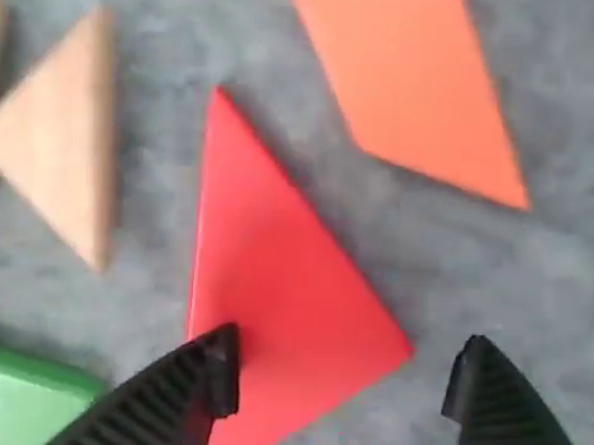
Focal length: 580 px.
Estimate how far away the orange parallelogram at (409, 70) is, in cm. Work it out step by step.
Actual size ≈ 2.5 cm
Edges: (339, 101), (478, 41)
Size in pixels = √((478 - 339)² + (101 - 41)²) = 151 px
Depth = focal length × actual size / size in pixels = 580 × 2.5 / 151 = 9.6 cm
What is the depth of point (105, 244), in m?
0.11
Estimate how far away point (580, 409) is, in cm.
13.1
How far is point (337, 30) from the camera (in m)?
0.10
